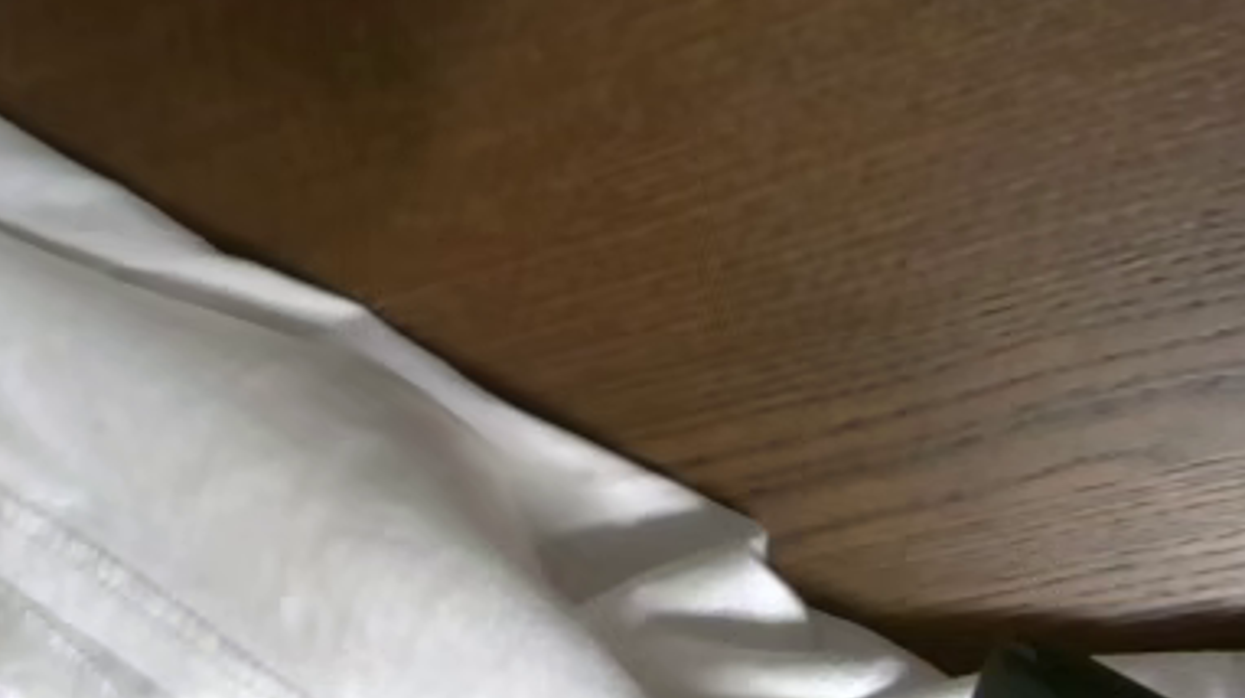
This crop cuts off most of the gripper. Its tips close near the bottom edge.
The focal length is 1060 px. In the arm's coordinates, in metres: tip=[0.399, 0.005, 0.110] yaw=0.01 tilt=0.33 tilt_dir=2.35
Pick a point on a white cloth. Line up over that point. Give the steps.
White cloth: at (392, 650)
Where the gripper would land: (623, 359)
Offset right in the picture ≈ -0.042 m
Offset up in the picture ≈ -0.059 m
Picture right, in the arm's axes = (cos(yaw), sin(yaw)) = (cos(0.01), sin(0.01)) = (1.000, 0.010)
Picture up, in the arm's axes = (-sin(yaw), cos(yaw)) = (-0.010, 1.000)
Move = offset right × picture right + offset up × picture up = -0.042 × (1.000, 0.010) + (-0.059) × (-0.010, 1.000) = (-0.041, -0.059) m
Target = tip + move = (0.399, 0.005) + (-0.041, -0.059) = (0.358, -0.054) m
Length of the move = √((-0.041)² + (-0.059)²) = 0.072 m
Lined up before moving (within 0.02 m)? 0.072 ≥ 0.02, so no
